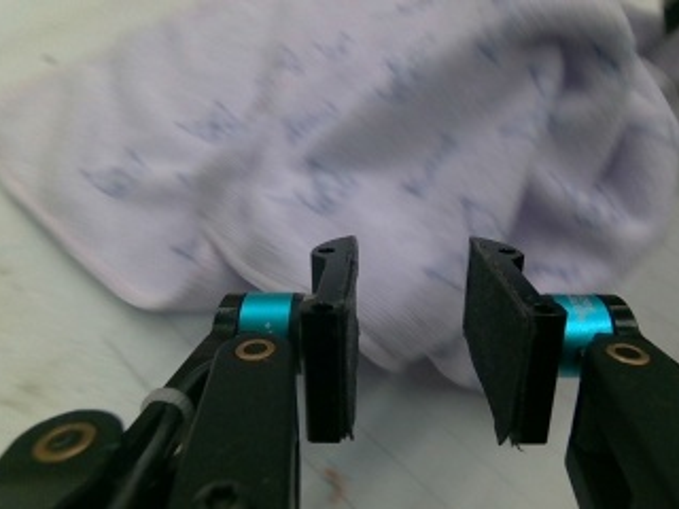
The distance from the camera to the spot at (323,367) comes out to 7.6 cm.
The 3D distance between the spot at (643,382) and the spot at (323,367) comes to 4.8 cm.
The spot at (643,382) sits 6.2 cm from the camera.
